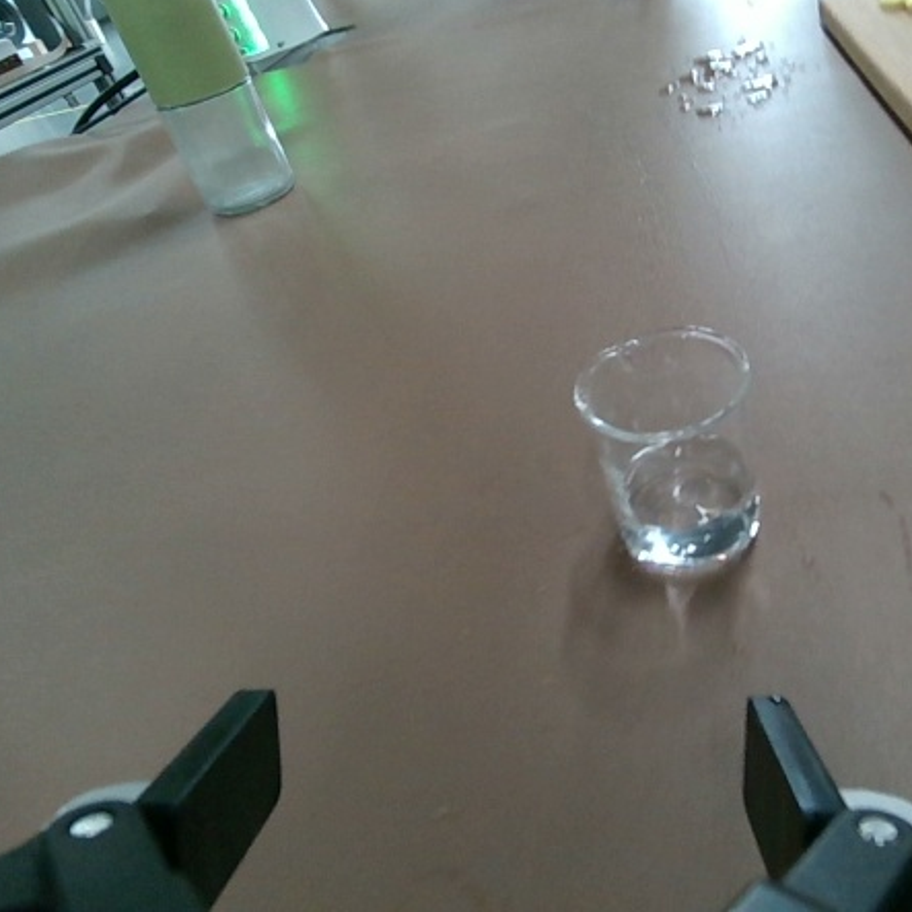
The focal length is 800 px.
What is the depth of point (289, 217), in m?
0.569
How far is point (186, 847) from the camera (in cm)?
11.4
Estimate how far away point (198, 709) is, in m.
0.240
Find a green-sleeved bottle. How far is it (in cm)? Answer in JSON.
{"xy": [190, 56], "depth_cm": 54.2}
